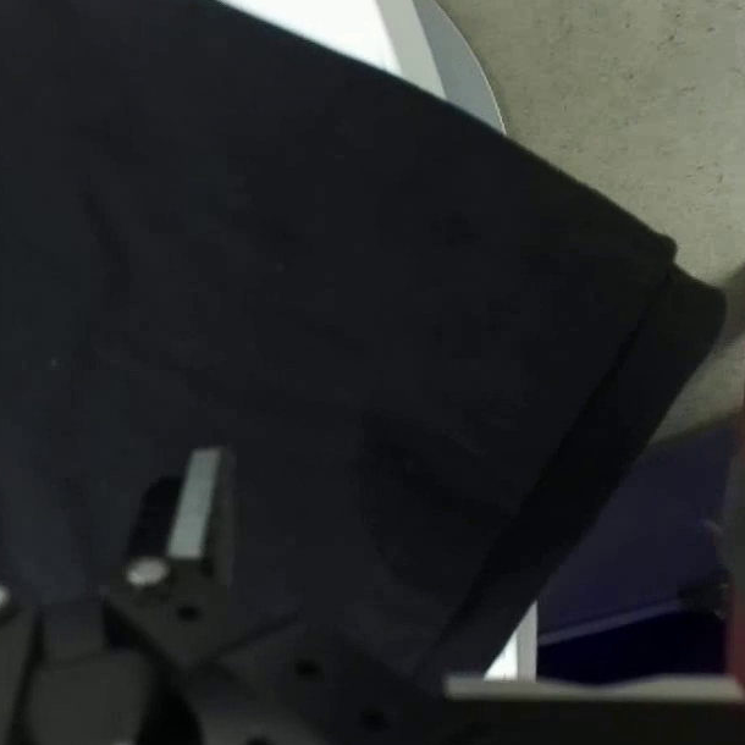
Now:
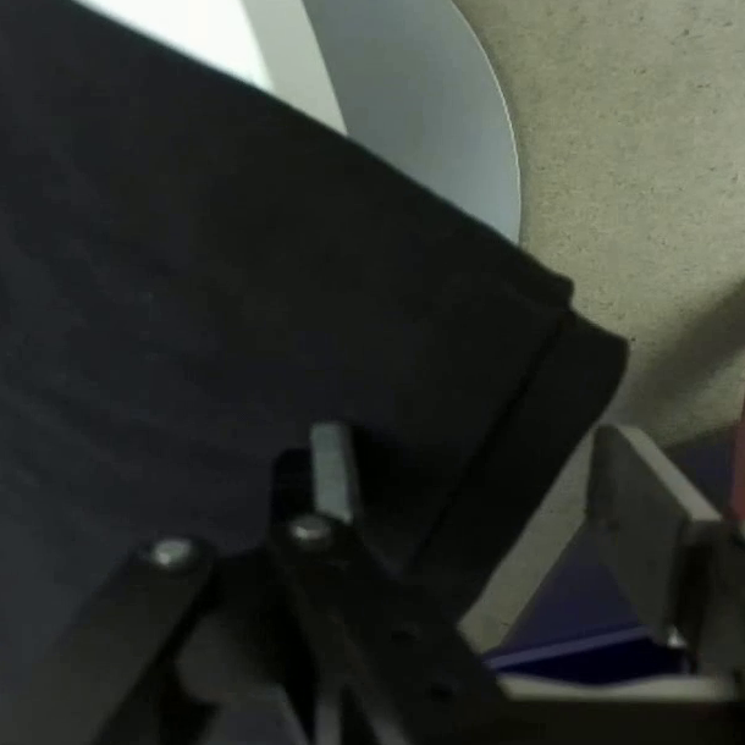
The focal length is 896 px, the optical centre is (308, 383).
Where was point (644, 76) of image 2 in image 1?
[631, 81]
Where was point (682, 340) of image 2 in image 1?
hidden
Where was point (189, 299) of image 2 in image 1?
[318, 268]
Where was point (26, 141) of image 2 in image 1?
[159, 128]
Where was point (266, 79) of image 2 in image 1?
[395, 64]
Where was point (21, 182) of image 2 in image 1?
[152, 167]
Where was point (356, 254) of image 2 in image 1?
[481, 219]
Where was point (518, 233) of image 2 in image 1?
hidden
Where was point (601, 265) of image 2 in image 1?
hidden
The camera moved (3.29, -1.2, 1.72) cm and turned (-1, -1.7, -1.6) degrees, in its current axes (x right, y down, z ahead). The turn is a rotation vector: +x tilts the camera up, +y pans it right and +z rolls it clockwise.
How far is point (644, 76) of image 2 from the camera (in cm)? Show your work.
Same point in image 1: (631, 81)
Lens distortion: small
Without the rotation = (631, 81) rotated by (1, 1.7, 1.6) degrees = (672, 70)
Disparity in x = 672 − 644 = 28 px
Pixels from centre = 672 − 308 = 364 px
Depth = (focal length × move right − pixels from centre × move ahead) ÷ disparity = (896 × 3.29 − 364 × 1.72) ÷ 28 = (2947.84 − 626.08) ÷ 28 = 2321.76 ÷ 28 = 82.9 cm
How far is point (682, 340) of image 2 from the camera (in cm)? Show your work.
Same point in image 1: hidden, so can't triangulate
Estimated depth ≈ 90.1 cm
